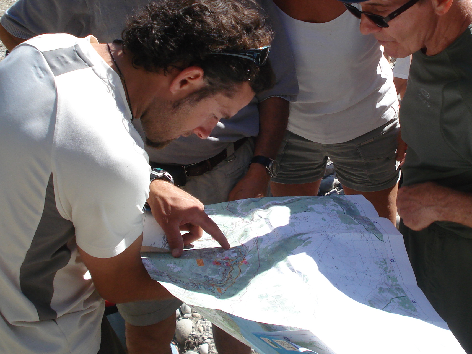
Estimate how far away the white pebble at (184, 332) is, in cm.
272.5
